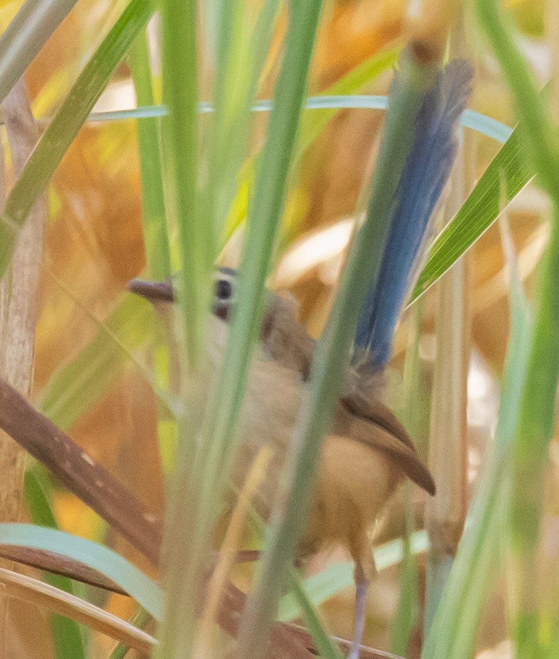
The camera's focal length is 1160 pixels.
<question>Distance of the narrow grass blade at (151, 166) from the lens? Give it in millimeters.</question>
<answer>281</answer>
